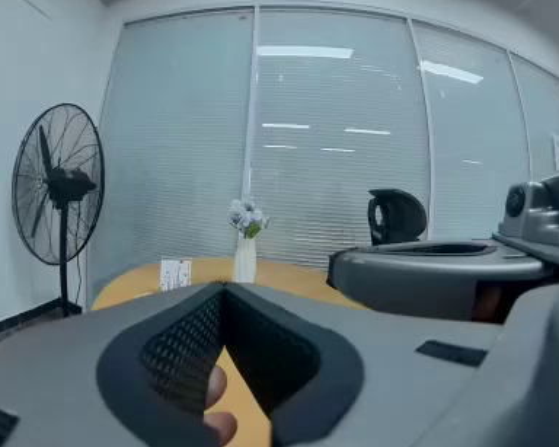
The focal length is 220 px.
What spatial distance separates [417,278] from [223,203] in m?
1.19

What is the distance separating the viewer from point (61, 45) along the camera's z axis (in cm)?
70.6

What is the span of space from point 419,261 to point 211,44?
5.335 ft

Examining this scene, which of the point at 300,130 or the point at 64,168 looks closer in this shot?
the point at 64,168

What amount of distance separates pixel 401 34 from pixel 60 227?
242.4 cm

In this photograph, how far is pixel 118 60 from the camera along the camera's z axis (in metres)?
1.06

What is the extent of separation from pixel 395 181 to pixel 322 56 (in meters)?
0.88

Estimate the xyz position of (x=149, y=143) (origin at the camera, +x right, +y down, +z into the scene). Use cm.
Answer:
(-82.0, -49.0, 116.0)

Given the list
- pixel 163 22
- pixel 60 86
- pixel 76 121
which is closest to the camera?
pixel 76 121

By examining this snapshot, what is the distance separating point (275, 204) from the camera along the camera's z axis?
4.011 feet

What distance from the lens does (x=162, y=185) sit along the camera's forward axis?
119.5 cm

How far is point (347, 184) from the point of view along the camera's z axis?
1.23 meters

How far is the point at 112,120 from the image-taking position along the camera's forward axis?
112.8 centimetres

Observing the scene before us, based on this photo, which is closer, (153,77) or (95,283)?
(153,77)

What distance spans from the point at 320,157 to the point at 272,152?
0.890 feet

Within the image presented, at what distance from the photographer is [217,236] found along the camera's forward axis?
1.23 metres

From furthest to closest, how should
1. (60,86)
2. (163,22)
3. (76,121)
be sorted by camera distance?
(163,22) → (60,86) → (76,121)

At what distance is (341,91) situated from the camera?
1.16 m

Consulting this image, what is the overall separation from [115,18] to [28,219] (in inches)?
70.29

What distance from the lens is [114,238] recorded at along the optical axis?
4.041 ft

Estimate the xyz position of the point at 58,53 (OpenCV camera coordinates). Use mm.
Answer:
(-1472, -1108, 709)

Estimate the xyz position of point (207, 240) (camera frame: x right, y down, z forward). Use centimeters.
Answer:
(-40.8, 11.1, 123.5)

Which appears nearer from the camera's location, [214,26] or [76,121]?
[76,121]
